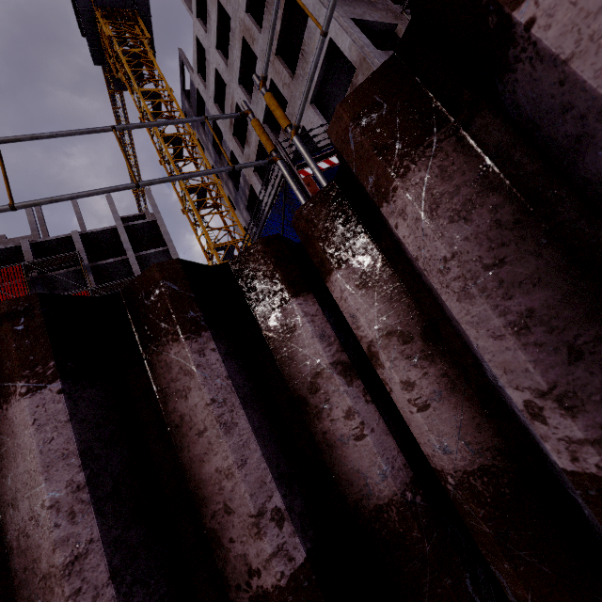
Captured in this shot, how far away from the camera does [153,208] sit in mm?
33719

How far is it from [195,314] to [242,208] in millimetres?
28029

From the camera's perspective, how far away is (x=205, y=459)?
1.07 meters

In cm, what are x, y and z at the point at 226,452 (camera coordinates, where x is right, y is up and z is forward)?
(-26, -53, 105)

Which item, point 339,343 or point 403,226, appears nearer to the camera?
point 403,226

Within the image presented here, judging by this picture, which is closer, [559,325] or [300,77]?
[559,325]

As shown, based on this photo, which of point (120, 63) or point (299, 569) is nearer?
point (299, 569)

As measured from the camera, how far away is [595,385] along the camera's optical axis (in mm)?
678

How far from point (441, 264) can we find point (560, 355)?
344 millimetres

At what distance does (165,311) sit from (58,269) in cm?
3987

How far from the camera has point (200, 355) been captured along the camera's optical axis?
116 centimetres

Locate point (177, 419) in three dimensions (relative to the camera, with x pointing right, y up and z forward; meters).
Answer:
(-0.47, -0.45, 1.14)

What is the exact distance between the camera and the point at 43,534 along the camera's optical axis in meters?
0.85

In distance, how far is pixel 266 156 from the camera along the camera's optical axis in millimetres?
23156

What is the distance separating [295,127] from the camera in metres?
1.97

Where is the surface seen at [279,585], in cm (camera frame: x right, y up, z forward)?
(-7, -88, 93)

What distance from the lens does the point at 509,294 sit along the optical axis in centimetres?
76

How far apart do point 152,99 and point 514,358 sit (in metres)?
31.0

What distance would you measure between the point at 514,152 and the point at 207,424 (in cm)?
124

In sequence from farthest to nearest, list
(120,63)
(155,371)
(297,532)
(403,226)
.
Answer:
(120,63)
(155,371)
(297,532)
(403,226)

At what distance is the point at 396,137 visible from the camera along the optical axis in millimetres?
904

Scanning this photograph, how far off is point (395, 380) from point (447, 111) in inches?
36.1

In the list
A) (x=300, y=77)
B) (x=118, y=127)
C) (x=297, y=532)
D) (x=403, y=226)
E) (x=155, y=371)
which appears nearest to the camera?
(x=403, y=226)
